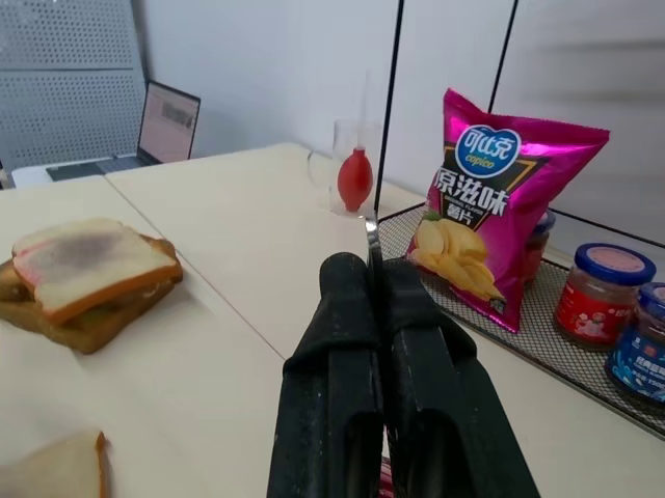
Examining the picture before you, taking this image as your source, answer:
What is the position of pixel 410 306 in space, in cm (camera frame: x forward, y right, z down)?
(7.5, 1.5, 1.1)

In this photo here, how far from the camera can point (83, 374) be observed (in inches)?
12.03

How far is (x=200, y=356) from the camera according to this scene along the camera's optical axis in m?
0.329

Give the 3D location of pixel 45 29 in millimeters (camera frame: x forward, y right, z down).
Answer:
(1252, -882, -686)

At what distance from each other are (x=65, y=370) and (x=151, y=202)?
33.1 centimetres

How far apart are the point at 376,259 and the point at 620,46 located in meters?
0.498

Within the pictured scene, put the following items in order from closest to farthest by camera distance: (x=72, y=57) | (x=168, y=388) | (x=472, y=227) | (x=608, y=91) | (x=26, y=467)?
(x=26, y=467) < (x=168, y=388) < (x=472, y=227) < (x=608, y=91) < (x=72, y=57)

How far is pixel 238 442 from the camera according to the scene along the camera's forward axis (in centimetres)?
26.4

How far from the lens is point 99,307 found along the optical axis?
1.106 feet

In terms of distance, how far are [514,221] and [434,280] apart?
4.80 inches

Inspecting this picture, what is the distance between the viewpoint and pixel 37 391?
28.8cm

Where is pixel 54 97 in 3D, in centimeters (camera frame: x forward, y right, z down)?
(132.6, -90.3, -50.3)

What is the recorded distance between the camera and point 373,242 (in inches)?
3.75

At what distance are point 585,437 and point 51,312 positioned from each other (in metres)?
0.397

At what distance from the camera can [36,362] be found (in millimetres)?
312

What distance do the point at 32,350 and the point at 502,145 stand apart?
0.417 m

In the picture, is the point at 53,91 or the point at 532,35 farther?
the point at 53,91

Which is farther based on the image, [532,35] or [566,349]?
[532,35]

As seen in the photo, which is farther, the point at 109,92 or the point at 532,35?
the point at 109,92

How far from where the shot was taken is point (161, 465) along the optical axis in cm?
24.6

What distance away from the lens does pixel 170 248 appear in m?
0.407

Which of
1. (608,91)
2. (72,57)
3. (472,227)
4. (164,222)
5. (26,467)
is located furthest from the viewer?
(72,57)

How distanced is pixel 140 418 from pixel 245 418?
0.071 metres
